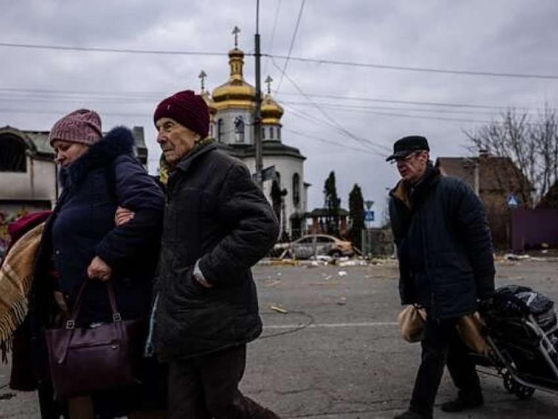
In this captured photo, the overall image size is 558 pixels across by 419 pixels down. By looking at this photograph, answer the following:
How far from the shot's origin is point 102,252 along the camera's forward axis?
9.64 feet

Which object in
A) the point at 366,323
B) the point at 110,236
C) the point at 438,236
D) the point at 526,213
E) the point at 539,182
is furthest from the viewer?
the point at 539,182

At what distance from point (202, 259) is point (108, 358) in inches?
27.2

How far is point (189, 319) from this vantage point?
272 centimetres

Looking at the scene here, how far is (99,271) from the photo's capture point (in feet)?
9.66

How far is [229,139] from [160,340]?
59318 mm

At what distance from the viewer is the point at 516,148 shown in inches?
1554

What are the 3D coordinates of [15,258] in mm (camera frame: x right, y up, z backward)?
(-1373, -255, -3250)

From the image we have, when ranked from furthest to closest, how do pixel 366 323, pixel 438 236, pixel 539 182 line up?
pixel 539 182 > pixel 366 323 > pixel 438 236

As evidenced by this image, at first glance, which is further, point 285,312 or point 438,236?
point 285,312

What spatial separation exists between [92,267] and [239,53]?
49757 mm

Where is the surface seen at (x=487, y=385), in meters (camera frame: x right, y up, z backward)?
(1.65, -1.38, -4.92)

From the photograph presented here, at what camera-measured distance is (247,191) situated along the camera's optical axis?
9.20ft

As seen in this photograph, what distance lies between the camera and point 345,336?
692 cm

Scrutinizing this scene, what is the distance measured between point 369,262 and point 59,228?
1913 cm

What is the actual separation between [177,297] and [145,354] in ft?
1.52

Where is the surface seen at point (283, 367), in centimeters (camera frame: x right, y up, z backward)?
(4, -140, -556)

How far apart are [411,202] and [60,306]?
228 cm

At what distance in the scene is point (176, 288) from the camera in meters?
2.77

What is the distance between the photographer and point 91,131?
3.30 m

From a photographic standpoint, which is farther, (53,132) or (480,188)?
(480,188)

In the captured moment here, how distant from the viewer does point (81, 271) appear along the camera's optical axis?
3.02 metres

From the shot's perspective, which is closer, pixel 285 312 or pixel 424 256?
pixel 424 256
